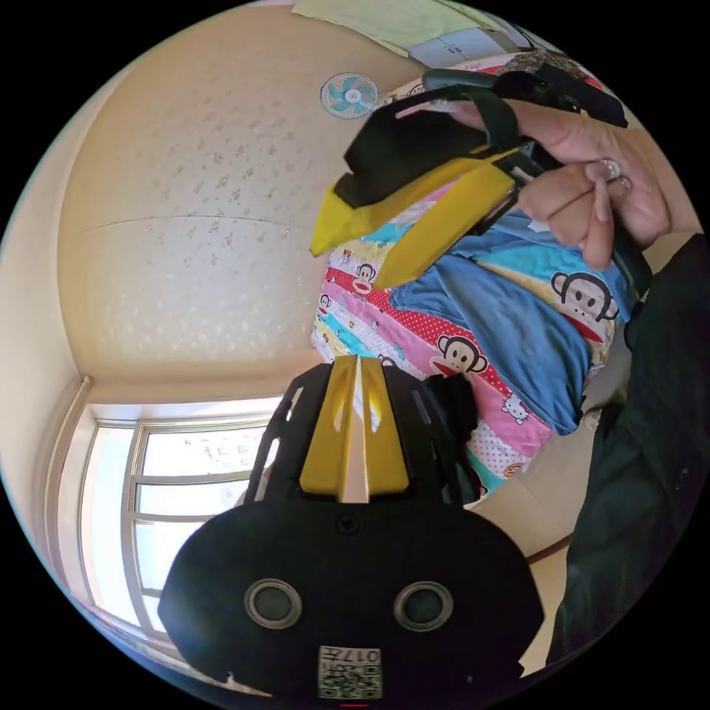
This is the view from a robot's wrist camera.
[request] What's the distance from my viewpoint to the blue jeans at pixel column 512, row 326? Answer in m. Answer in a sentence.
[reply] From the lens, the blue jeans at pixel column 512, row 326 is about 0.536 meters away.
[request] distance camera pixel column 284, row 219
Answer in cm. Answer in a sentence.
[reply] Along the camera's viewing axis, pixel column 284, row 219 is 134.3 centimeters out.
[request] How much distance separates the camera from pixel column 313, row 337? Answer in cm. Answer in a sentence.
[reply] The estimated depth of pixel column 313, row 337 from the camera is 205.9 centimeters.
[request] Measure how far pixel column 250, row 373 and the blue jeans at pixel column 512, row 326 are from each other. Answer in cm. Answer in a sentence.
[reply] The distance of pixel column 250, row 373 from the blue jeans at pixel column 512, row 326 is about 220.9 centimeters.
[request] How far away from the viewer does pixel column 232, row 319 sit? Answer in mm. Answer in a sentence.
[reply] Pixel column 232, row 319 lies at roughly 1633 millimeters from the camera.
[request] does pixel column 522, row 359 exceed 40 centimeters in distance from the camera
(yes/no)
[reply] Yes
